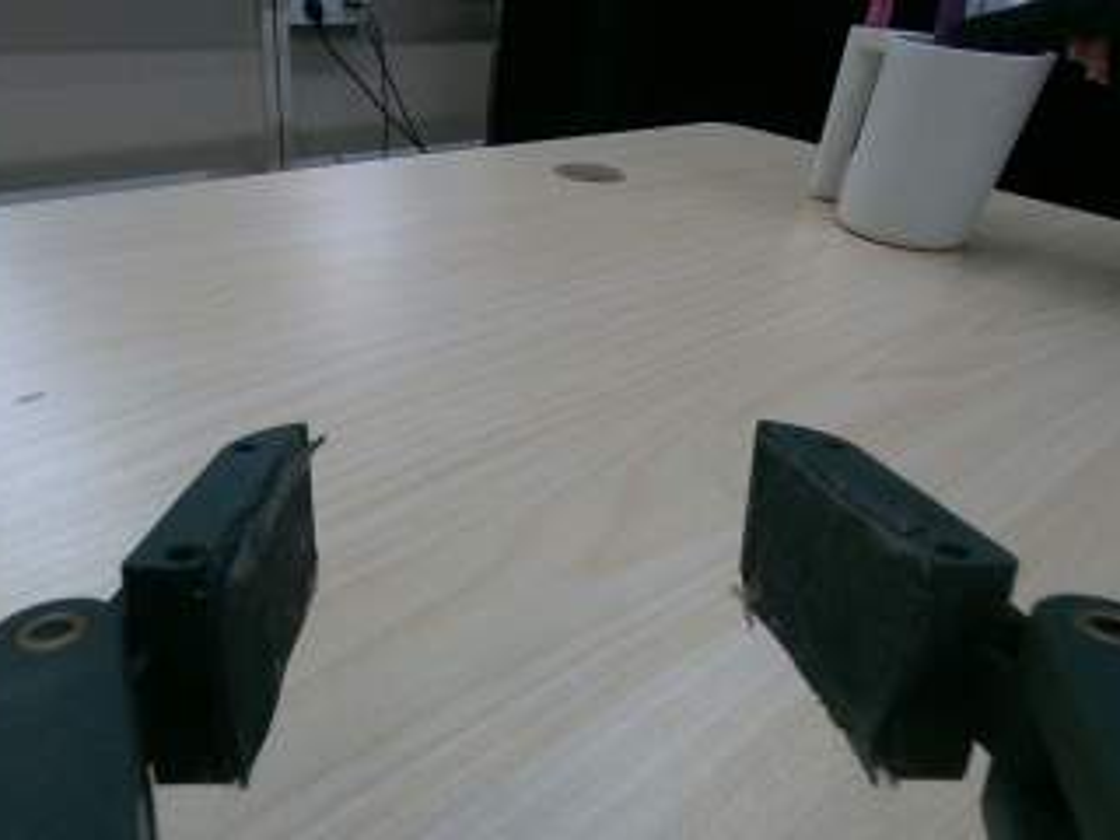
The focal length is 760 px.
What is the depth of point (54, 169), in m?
1.390
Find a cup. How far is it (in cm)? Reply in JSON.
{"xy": [939, 148], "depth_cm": 37.4}
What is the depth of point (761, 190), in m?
0.490
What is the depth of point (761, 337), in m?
0.306
